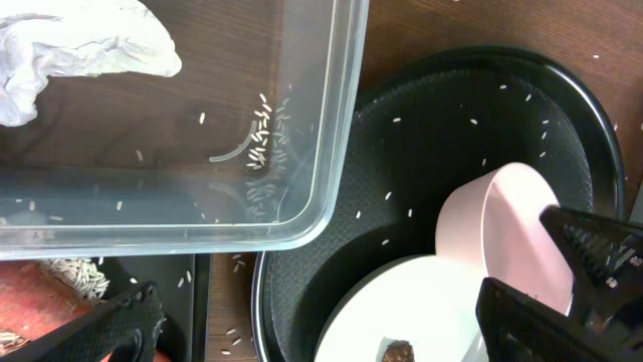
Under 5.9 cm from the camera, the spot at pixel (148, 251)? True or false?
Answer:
False.
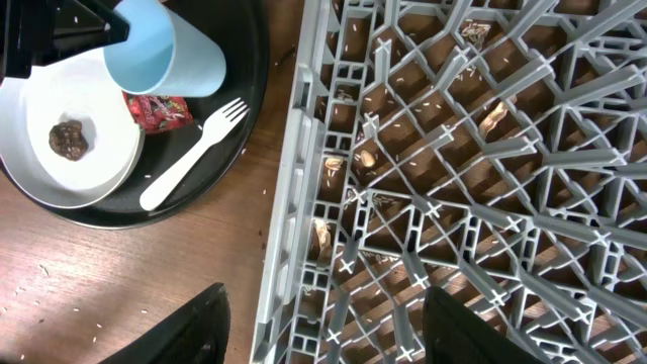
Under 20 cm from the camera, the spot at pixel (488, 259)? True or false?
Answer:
False.
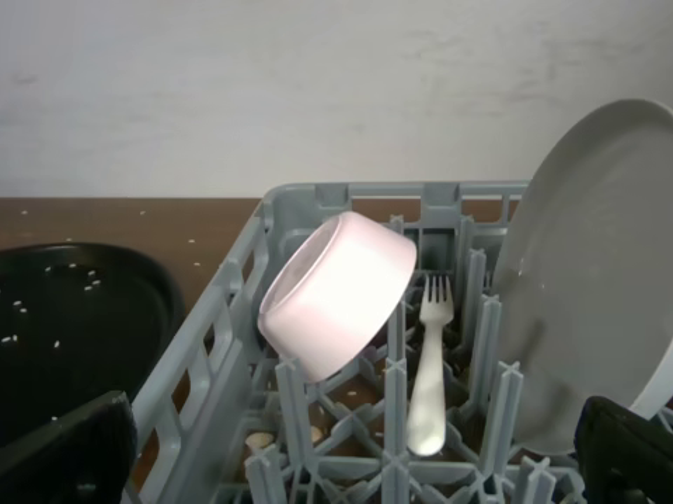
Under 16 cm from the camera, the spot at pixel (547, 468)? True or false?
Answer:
False.
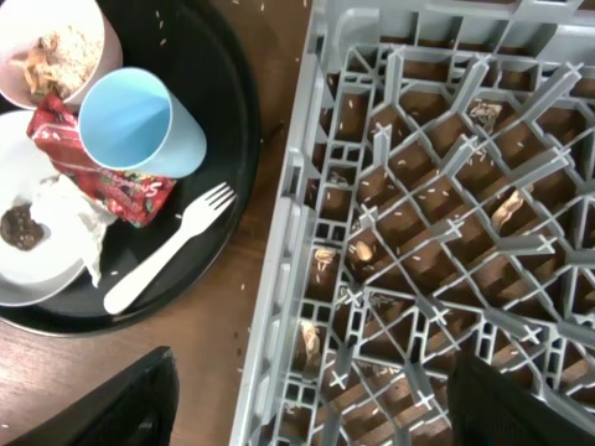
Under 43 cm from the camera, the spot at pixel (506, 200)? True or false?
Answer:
True.
